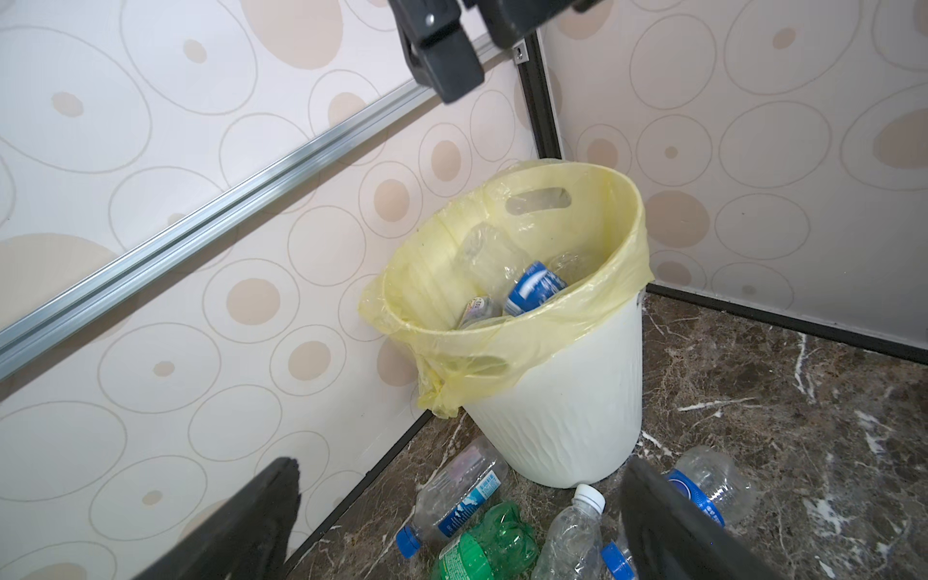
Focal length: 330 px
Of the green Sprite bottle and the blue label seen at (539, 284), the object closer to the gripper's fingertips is the blue label.
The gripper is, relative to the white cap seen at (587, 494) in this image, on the left.
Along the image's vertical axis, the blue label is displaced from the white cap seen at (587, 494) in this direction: up.
